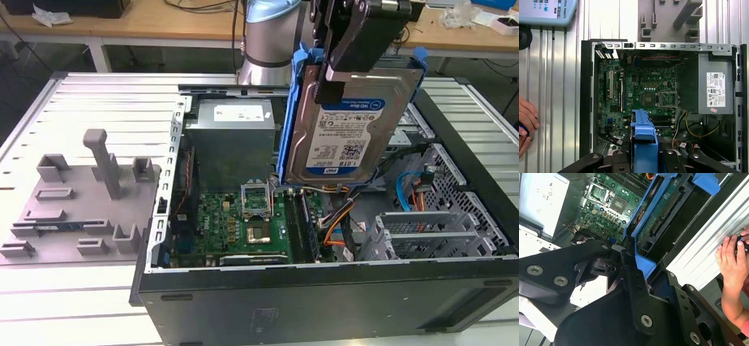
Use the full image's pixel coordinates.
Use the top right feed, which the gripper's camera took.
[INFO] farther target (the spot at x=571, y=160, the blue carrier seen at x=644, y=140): spot at x=571, y=160
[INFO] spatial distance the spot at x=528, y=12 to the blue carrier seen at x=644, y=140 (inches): 22
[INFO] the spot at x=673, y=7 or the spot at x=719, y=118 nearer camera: spot at x=719, y=118
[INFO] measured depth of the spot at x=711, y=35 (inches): 19
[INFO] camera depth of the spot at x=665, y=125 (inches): 18
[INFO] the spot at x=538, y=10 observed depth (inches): 18
